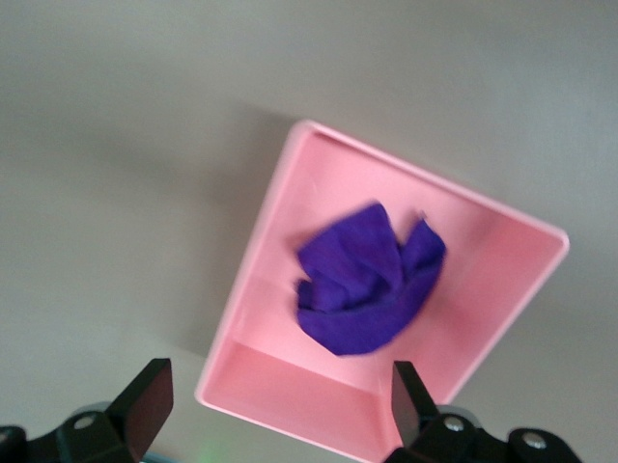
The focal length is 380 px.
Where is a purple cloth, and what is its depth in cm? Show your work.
Pixel: (370, 285)
Edge pixels: (307, 333), (420, 220)
Size in the image = √((420 - 307)² + (333 - 220)²) = 160 px
True size ≈ 18.9 cm
Depth = focal length × true size / size in the image = 380 × 18.9 / 160 = 44.9 cm
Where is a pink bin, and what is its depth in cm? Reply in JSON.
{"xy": [268, 375], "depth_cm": 47.3}
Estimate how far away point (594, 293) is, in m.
0.435
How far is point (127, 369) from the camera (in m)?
0.533
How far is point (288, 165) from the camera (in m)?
0.313
